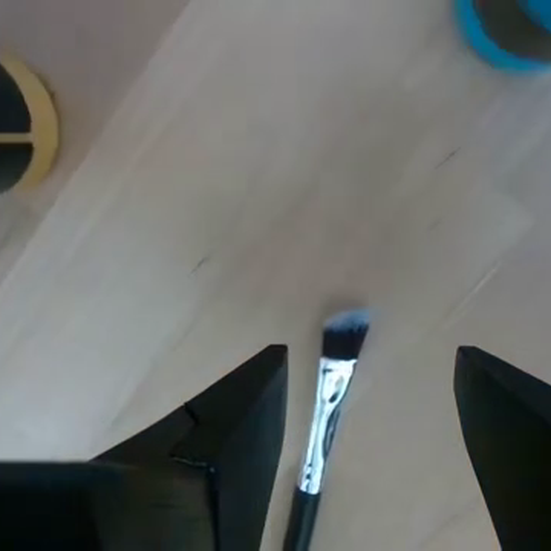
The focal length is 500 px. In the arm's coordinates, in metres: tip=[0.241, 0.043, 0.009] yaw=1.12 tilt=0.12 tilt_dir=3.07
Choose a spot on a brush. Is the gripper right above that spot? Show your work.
Brush: at (328, 401)
Going straight down, the gripper lands at: (367, 335)
Offset right in the picture ≈ -0.010 m
Offset up in the picture ≈ -0.019 m
Picture right, in the arm's axes = (cos(yaw), sin(yaw)) = (cos(1.12), sin(1.12)) = (0.436, 0.900)
Picture up, in the arm's axes = (-sin(yaw), cos(yaw)) = (-0.900, 0.436)
Move = offset right * picture right + offset up * picture up = -0.010 * (0.436, 0.900) + (-0.019) * (-0.900, 0.436) = (0.013, -0.017) m
Target = tip + move = (0.241, 0.043) + (0.013, -0.017) = (0.254, 0.026) m
Length of the move = sqrt(0.013^2 + (-0.017)^2) = 0.021 m
Lined up (within 0.02 m)? 0.021 >= 0.02, so no
